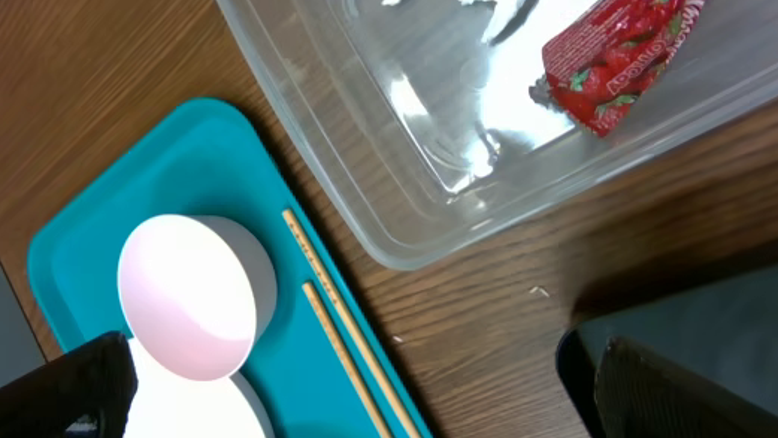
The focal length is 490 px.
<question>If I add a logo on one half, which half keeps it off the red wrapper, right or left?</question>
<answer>left</answer>
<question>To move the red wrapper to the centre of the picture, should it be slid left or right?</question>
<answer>left</answer>
